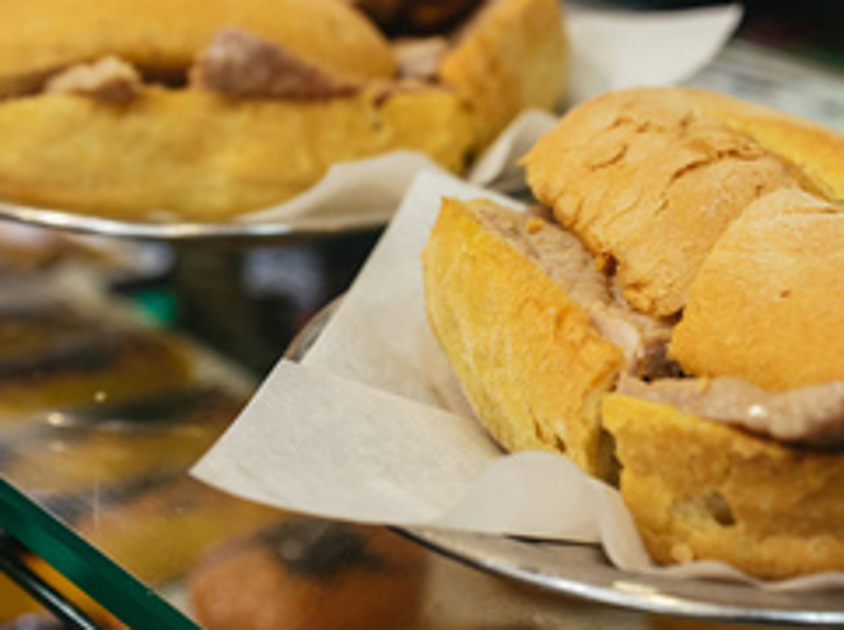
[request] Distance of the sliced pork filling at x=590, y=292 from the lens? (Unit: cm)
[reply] The sliced pork filling at x=590, y=292 appears at a camera distance of 65.2 cm.
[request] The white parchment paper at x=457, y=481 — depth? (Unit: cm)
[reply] The camera's distance to the white parchment paper at x=457, y=481 comes out to 61.8 cm.
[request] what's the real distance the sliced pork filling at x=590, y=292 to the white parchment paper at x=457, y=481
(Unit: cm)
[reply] A straight line from the sliced pork filling at x=590, y=292 to the white parchment paper at x=457, y=481 would be 6.5 cm long.
